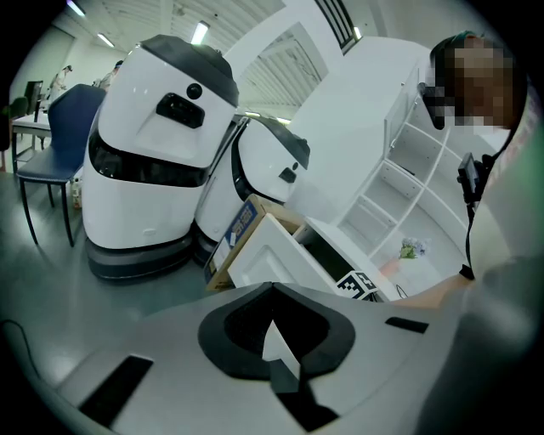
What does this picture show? A wide-angle view from a gripper in a bright indoor room, with two large white and black machines, a dark blue chair, a cardboard box, white shelving and a person at the right whose face is blurred out.
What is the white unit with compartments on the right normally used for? Storing or displaying things.
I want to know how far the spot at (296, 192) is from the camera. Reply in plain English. Close to 1.150 metres.
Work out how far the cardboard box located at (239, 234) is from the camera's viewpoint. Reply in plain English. About 0.553 metres.
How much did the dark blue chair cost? Can't tell from the photo.
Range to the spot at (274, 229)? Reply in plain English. 0.260 metres.
